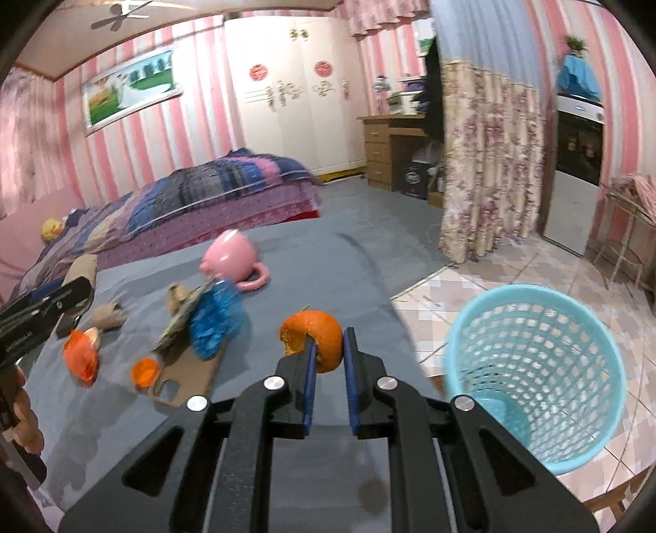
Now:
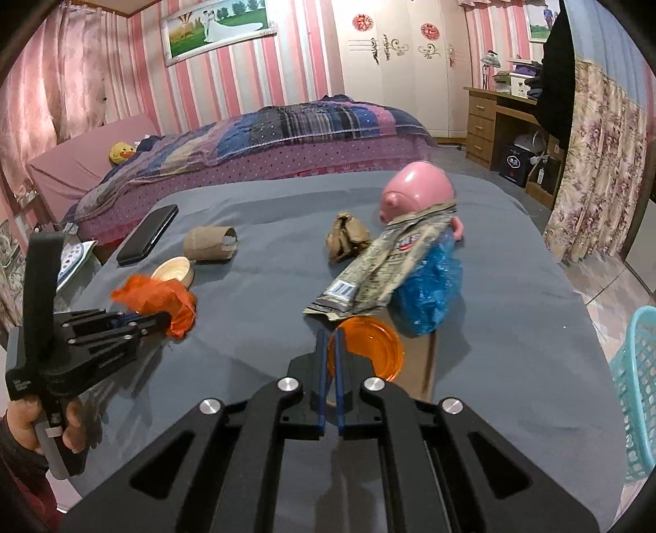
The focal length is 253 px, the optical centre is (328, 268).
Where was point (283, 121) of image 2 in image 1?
[181, 190]
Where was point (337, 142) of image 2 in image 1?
[229, 202]
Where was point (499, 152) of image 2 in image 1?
[399, 172]
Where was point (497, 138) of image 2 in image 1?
[396, 159]
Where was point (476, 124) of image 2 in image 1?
[373, 150]
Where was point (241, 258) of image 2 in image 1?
[126, 324]
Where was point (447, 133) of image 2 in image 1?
[348, 165]
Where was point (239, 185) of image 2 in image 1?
[133, 264]
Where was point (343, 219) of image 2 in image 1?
[173, 288]
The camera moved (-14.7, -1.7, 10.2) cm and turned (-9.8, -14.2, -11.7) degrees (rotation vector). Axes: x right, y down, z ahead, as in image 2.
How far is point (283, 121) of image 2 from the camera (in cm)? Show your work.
Match in image 1: (181, 190)
Lens distortion: too large to triangulate
Depth by eye: about 104.3 cm
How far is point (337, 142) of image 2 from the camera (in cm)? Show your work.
Match in image 1: (229, 202)
Lens distortion: too large to triangulate
Depth by eye: about 103.9 cm
